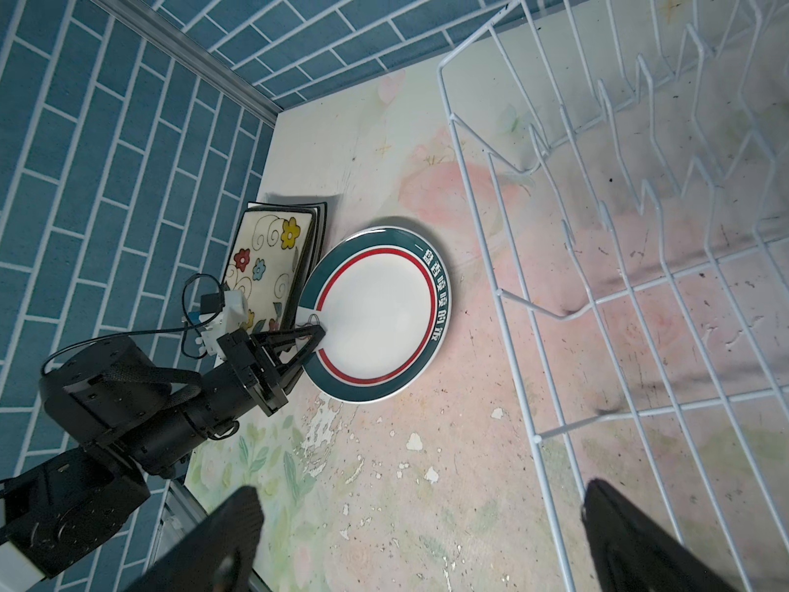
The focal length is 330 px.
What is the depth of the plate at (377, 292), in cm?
40.3
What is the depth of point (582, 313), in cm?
28.4
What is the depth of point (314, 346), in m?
0.393
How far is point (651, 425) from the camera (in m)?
0.251
